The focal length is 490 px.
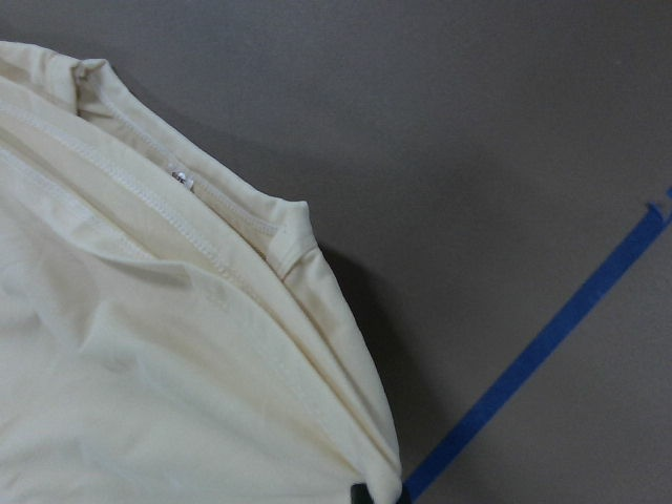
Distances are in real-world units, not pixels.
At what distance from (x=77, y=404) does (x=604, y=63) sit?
0.928 ft

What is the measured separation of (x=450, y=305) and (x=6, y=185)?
21.9 centimetres

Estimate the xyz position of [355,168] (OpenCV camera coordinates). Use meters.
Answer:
(0.009, -0.039, 0.233)

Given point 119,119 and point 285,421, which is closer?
point 285,421

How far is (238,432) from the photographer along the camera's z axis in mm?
197

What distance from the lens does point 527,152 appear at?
0.713 ft

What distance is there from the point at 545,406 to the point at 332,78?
0.606ft

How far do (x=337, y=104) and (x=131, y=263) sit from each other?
120 mm

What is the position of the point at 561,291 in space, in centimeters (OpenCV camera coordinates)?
(10.1, 1.8, 21.9)

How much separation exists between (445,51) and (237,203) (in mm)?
116

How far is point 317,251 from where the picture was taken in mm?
198

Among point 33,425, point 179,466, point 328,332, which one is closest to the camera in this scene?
point 328,332

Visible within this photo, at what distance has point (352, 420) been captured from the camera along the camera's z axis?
0.166 metres

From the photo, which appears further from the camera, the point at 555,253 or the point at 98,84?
the point at 98,84

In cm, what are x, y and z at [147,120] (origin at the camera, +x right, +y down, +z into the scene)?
(-9.2, -6.3, 23.5)

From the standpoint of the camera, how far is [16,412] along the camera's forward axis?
239 millimetres

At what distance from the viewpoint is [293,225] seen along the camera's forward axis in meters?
0.200

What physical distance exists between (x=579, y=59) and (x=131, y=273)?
0.713 ft

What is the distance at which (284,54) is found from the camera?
23.6 centimetres

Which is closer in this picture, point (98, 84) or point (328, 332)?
point (328, 332)

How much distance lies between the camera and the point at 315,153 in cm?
23.7

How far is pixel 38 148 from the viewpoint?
0.230m

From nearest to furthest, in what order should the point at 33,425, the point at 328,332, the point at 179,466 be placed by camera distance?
the point at 328,332 < the point at 179,466 < the point at 33,425
